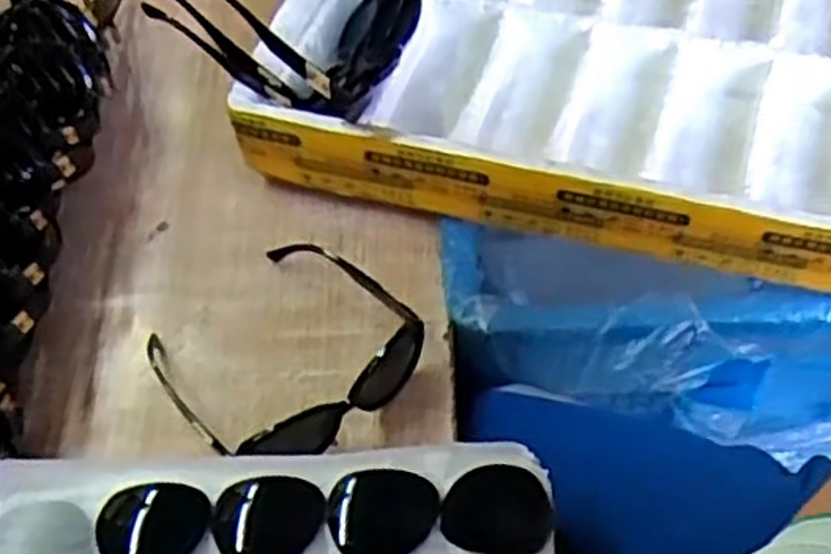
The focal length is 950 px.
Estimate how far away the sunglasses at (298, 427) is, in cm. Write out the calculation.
Edges: (193, 431), (390, 292)
Actual size ≈ 15.1 cm
Size in the image = √((390 - 193)² + (431 - 292)²) = 241 px
Depth = focal length · actual size / size in the image = 950 · 15.1 / 241 = 59.5 cm
